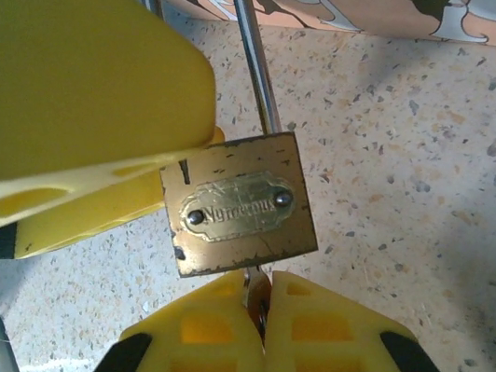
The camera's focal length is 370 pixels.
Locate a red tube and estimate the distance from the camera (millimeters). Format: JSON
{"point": null, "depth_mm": null}
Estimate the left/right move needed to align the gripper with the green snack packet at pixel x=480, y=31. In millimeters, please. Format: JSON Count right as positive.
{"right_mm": null}
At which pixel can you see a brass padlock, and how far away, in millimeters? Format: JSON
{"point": [241, 206], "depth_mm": 74}
